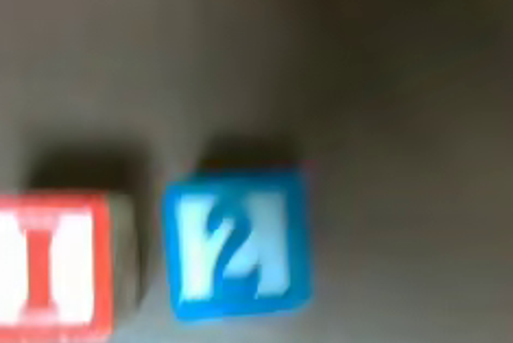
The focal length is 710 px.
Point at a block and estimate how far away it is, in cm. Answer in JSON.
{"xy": [234, 215], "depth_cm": 15.3}
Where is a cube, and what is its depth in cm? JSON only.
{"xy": [49, 241], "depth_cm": 15.1}
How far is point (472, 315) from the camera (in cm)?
19.3
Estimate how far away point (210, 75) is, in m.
0.180
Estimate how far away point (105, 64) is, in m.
0.178
